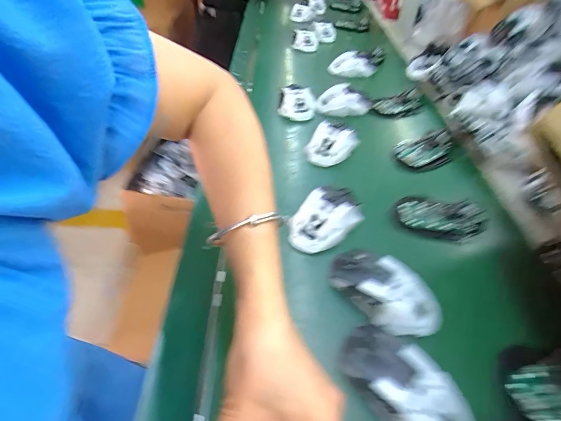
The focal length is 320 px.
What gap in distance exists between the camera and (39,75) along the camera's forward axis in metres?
0.151

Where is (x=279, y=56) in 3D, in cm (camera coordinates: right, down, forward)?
(-0.3, -66.7, 136.4)

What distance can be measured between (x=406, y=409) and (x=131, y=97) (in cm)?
30.3

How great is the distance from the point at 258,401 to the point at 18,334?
0.132 metres

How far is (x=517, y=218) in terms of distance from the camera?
0.459 meters

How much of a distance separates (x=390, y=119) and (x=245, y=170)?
0.467 m

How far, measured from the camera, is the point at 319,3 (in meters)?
1.035

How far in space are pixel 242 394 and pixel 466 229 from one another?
35.5cm

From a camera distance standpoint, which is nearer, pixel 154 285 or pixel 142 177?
pixel 142 177

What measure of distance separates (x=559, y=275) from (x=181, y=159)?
0.902 meters

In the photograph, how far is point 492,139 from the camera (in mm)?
510

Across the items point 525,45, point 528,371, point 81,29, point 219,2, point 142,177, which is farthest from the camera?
point 219,2

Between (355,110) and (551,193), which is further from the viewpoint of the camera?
(355,110)

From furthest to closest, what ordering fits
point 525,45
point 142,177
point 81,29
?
point 142,177
point 525,45
point 81,29

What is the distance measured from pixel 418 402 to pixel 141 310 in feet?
3.375

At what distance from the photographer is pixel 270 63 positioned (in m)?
1.412

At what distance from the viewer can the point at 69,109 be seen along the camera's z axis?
0.537ft

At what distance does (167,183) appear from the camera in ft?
3.063

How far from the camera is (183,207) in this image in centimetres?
91.3

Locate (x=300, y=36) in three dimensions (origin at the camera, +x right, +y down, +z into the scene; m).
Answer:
(0.053, -0.463, 0.839)

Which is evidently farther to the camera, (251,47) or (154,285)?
(154,285)

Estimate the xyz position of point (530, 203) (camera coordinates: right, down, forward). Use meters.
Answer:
(0.351, -0.010, 0.443)

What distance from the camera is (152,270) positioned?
1.104 m
